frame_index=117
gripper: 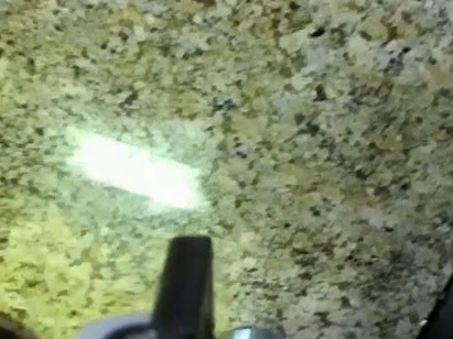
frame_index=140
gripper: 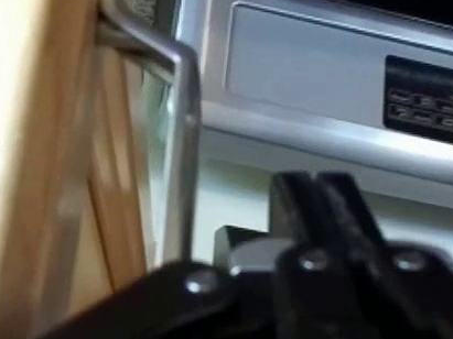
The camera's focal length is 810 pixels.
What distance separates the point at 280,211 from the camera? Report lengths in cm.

That's 15.7 cm.

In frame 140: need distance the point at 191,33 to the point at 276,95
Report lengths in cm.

I'd say 10.2 cm.

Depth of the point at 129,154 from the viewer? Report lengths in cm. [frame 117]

About 75.4 cm from the camera.

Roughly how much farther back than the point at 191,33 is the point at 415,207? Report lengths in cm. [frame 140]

Roughly 11.9 cm farther from the camera.

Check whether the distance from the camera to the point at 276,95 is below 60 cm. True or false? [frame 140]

false

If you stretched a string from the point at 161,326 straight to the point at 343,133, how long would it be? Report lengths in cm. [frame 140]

approx 69.0 cm

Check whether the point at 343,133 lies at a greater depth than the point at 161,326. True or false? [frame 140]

true

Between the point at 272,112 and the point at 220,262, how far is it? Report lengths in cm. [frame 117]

16.9 cm or so.

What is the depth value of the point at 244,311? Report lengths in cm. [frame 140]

The camera is 12.2 cm from the point at 244,311.

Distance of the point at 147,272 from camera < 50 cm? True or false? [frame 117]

false

